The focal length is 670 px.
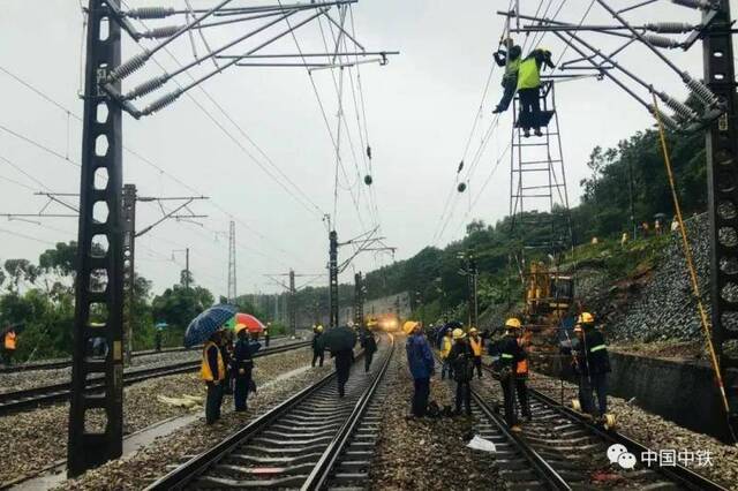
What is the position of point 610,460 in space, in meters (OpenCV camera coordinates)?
(3.30, 2.94, 9.12)

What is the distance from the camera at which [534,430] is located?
39.5ft

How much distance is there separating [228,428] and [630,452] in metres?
7.37

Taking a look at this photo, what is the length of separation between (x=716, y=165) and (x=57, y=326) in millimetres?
39781

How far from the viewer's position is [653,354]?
52.3 feet

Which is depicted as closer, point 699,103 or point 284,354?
point 699,103

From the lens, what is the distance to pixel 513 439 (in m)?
10.6

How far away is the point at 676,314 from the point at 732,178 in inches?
497

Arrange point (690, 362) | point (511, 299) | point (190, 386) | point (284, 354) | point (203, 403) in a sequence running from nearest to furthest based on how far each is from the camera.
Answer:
point (690, 362)
point (203, 403)
point (190, 386)
point (284, 354)
point (511, 299)

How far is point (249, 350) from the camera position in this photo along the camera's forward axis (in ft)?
48.9

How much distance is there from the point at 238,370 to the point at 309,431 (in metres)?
2.90

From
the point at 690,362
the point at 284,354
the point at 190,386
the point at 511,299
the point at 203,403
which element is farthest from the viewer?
the point at 511,299

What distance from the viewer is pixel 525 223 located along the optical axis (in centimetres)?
2005

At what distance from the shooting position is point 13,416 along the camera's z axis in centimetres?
1452

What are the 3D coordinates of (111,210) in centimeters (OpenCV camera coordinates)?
(-413, -56, 1070)

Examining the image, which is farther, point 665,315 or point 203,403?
point 665,315

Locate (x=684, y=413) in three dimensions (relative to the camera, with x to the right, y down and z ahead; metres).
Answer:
(5.74, 3.05, 12.16)

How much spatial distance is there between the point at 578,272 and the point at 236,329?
32.2 meters

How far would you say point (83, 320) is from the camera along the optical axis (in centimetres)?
1054

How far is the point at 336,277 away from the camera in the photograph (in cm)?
4147

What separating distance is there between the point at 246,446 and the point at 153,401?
7721 mm

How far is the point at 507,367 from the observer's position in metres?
12.4
